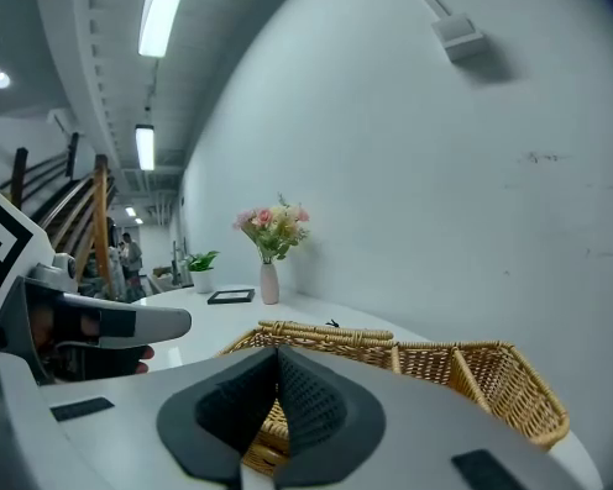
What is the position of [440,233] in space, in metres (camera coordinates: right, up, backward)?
(0.270, 0.024, -0.345)

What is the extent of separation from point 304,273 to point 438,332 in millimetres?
433

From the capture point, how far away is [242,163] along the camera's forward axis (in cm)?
96.1

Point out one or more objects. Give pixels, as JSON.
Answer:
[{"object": "box", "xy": [471, 380]}]

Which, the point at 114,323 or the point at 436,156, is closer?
the point at 114,323

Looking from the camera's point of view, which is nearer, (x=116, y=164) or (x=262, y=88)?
(x=262, y=88)

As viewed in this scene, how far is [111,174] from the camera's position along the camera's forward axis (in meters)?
2.34

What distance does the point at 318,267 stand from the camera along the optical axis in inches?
23.67

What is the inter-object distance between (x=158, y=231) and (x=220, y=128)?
3858mm

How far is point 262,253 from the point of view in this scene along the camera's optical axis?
574 mm

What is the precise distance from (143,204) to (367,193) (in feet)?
16.31

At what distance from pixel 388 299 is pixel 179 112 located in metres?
2.94

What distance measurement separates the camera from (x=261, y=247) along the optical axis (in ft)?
1.84

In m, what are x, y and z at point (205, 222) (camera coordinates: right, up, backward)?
(-0.959, 0.223, -1.628)

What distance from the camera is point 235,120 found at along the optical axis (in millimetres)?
1009

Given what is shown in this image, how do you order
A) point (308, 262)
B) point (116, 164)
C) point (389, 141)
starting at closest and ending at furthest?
point (389, 141), point (308, 262), point (116, 164)

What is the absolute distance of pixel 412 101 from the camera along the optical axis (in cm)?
34.2

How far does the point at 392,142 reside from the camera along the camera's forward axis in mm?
394
